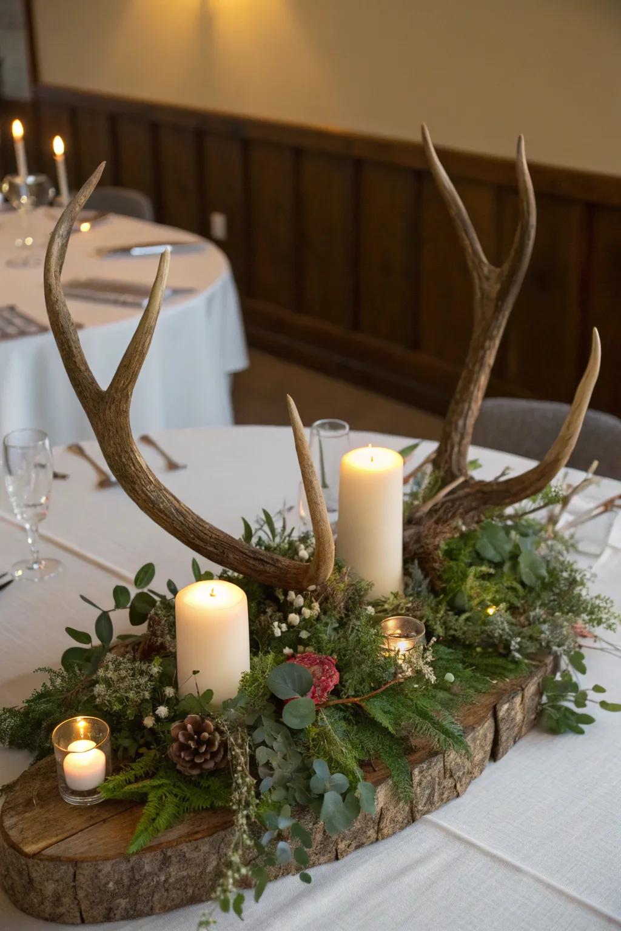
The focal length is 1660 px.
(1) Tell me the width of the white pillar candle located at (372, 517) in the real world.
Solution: Approx. 0.06 metres.
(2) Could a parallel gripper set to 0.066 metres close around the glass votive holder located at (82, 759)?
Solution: Yes.
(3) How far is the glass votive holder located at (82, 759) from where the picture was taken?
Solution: Approx. 1.37 metres.
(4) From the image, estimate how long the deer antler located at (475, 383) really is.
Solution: Approx. 0.47 metres.
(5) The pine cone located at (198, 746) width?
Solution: Approx. 0.05 metres.
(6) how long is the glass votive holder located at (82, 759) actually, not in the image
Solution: Approx. 0.07 metres.
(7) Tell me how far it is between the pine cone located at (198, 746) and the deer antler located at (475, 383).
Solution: Approx. 0.58 metres.
